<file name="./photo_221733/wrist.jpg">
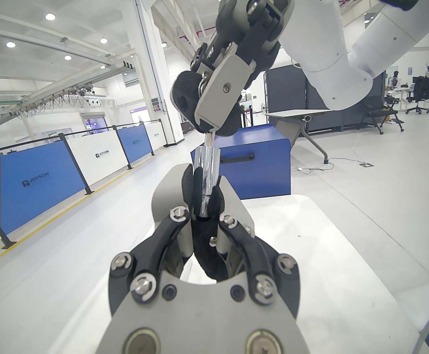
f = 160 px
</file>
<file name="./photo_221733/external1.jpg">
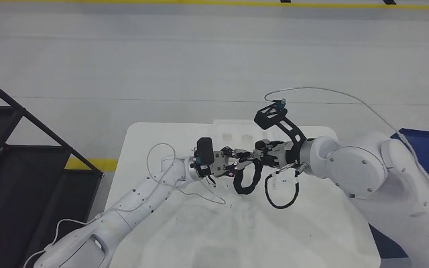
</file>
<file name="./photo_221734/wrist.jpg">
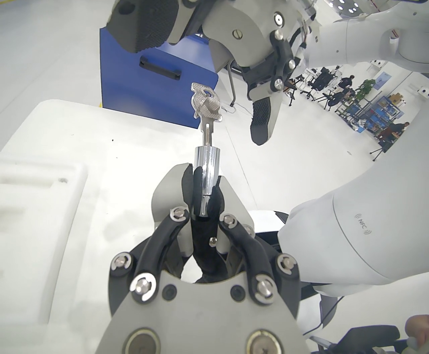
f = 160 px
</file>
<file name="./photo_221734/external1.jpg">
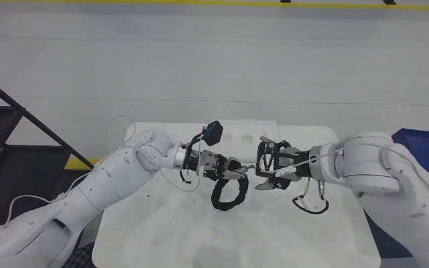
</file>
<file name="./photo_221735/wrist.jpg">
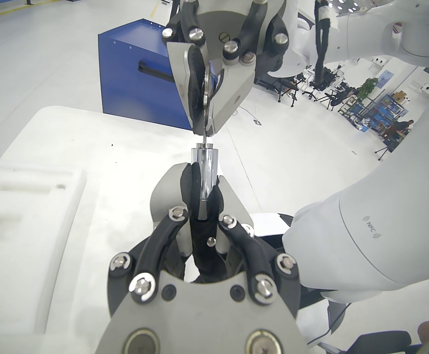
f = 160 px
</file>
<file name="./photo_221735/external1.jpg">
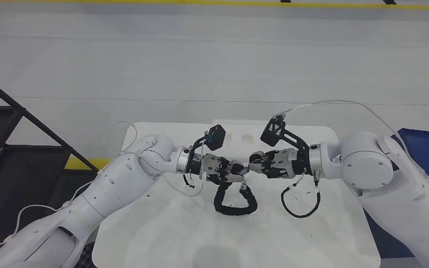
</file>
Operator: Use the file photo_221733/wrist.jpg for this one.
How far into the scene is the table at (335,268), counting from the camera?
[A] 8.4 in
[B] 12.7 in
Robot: B
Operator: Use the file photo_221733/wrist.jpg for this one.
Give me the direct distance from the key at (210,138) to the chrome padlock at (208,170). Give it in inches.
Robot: 1.0 in
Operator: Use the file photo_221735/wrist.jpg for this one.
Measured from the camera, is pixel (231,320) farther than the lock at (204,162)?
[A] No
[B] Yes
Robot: A
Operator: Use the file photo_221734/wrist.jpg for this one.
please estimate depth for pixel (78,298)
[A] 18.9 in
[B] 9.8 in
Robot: B
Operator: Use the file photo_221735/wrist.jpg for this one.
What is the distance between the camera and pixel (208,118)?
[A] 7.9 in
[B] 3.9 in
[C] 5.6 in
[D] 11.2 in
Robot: B
